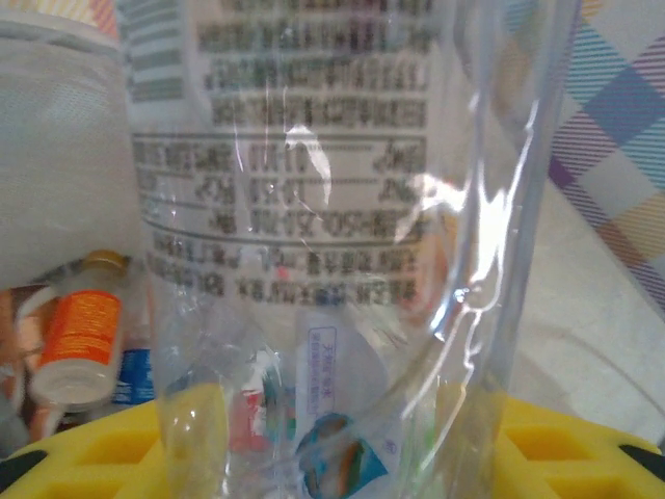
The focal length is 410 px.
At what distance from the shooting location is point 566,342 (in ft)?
1.813

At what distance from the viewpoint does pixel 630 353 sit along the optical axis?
571 mm

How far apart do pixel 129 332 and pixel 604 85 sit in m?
0.734

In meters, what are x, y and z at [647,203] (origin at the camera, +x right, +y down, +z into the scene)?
(0.508, -0.075, 0.638)

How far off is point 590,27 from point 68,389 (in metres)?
0.795

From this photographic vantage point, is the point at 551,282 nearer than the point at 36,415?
No

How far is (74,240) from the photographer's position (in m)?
0.378

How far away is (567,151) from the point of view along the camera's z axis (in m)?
0.707

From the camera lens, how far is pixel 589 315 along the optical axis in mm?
581

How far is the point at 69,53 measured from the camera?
0.725 ft

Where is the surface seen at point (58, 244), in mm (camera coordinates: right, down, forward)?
(-247, -6, 373)

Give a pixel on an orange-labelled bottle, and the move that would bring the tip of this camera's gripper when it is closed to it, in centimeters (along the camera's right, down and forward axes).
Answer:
(78, 342), offset (-19.6, 3.7, 22.5)

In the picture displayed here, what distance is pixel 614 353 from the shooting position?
0.564 meters

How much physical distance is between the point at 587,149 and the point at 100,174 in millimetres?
722

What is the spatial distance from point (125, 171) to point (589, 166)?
717mm

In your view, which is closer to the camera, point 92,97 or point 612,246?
point 92,97

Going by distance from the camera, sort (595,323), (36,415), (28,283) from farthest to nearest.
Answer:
(595,323)
(28,283)
(36,415)

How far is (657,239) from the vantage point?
2.131 feet
